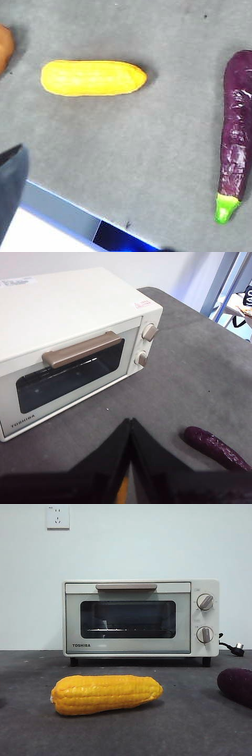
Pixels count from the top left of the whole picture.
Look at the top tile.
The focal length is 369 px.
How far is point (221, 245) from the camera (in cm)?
35.5
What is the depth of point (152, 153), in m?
0.407
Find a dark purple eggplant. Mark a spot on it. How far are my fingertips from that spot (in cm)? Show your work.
Where the fingertips would meet: pixel (160, 153), depth ~ 13.4 cm
Dark purple eggplant: pixel (241, 125), depth ~ 34.6 cm
Ahead = object depth - fingertip depth = 34.6 - 13.4 = 21.2 cm
Right of the fingertips ~ 7.6 cm
Down from the fingertips ~ 1.5 cm
Distance = sqrt(ahead**2 + right**2 + down**2) = sqrt(21.2**2 + 7.6**2 + 1.5**2) = 22.6 cm
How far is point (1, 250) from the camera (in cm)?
43.1
